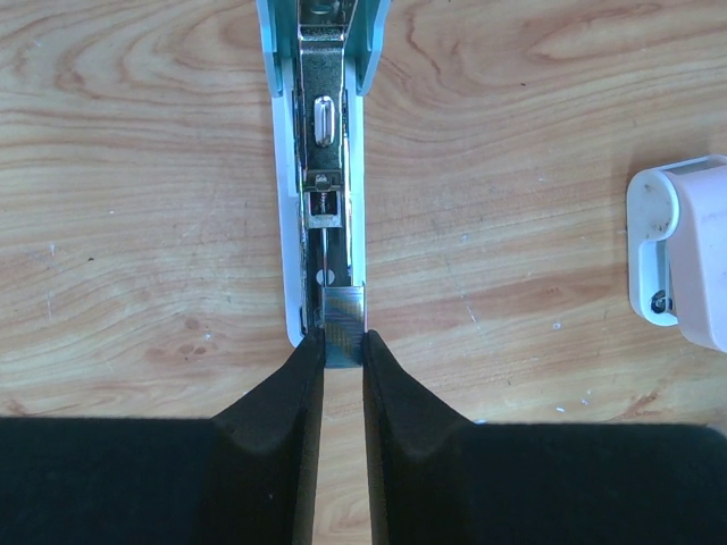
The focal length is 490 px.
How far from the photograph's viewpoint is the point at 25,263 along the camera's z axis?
17.0 centimetres

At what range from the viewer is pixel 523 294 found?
7.79 inches

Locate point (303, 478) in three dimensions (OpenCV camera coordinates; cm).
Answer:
(-0.9, 3.1, 7.2)

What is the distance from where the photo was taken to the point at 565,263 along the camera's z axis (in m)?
0.196

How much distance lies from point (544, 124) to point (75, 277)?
17.9 centimetres

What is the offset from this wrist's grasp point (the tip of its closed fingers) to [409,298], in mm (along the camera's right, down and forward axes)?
(24, -10, 43)

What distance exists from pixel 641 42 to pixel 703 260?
7.9 cm

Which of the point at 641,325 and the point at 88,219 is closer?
the point at 88,219

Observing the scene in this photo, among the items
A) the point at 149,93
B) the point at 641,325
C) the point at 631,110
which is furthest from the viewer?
the point at 641,325

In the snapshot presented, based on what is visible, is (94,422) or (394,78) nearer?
(94,422)

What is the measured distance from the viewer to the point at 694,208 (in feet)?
0.531

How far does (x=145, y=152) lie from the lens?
16.5 centimetres

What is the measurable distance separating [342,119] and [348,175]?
1.5 cm

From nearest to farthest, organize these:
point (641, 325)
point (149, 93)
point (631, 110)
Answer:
point (149, 93) < point (631, 110) < point (641, 325)

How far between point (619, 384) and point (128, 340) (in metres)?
0.205

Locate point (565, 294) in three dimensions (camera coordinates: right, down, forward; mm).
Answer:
(81, 9, 200)

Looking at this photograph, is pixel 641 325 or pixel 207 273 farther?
pixel 641 325

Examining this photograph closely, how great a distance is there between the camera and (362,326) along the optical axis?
0.471 ft

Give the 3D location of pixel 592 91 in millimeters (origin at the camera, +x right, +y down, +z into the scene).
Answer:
(82, -65, 179)

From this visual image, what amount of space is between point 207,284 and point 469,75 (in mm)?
120

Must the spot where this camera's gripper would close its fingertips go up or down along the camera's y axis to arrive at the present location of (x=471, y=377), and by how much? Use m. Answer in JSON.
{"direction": "down", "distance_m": 0.024}

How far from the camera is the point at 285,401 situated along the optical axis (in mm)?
89

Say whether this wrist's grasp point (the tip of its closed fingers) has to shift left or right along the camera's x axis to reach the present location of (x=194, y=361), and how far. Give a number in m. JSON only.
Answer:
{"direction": "left", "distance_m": 0.060}

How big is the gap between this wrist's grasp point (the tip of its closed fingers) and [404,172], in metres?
0.067

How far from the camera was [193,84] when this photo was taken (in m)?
0.161

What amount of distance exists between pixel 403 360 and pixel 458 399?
0.031 metres

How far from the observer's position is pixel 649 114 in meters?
0.184
